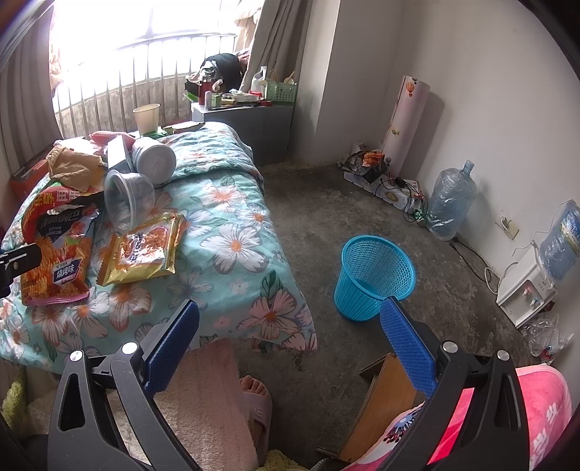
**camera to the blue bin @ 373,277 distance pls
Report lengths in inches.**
30.7 in

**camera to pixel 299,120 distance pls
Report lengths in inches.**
53.7 in

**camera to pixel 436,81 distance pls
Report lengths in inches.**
36.3 in

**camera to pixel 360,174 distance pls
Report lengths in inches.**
48.2 in

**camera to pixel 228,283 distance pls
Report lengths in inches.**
8.4 in

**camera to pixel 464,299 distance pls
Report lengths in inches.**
31.9 in

